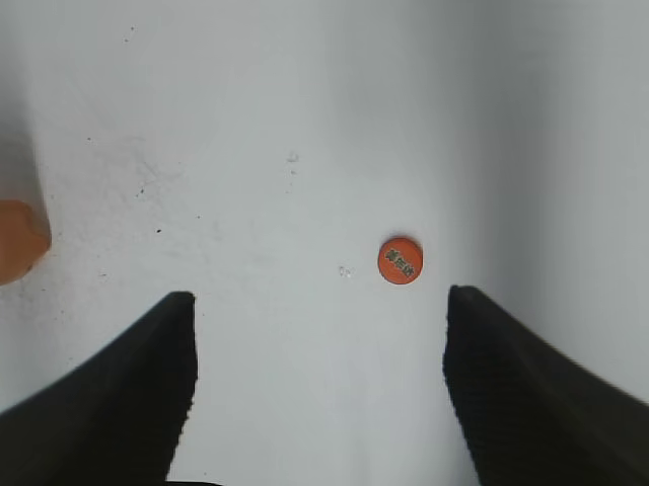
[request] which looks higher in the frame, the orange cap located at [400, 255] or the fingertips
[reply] In the frame, the orange cap located at [400, 255] appears higher than the fingertips.
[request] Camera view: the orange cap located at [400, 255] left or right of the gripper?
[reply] My answer: right.
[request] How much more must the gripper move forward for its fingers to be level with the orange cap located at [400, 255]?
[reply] Close to 18.4 centimeters.
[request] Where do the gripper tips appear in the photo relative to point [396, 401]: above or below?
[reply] The gripper tips appear above point [396, 401] in the photo.
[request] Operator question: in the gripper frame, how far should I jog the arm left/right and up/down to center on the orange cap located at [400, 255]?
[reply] Move 5.4 centimeters right and 7.9 centimeters down.
